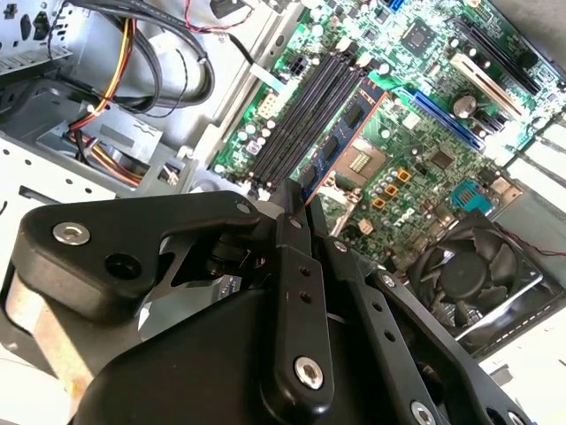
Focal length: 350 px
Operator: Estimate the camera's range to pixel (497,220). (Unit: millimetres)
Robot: 331 mm.
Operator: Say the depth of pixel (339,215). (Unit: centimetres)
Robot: 37.1 cm.
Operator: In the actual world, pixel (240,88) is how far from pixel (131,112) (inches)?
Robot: 3.9 in.
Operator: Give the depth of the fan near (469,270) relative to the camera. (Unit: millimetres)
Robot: 294 mm.
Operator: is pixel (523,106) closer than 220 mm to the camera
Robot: No.
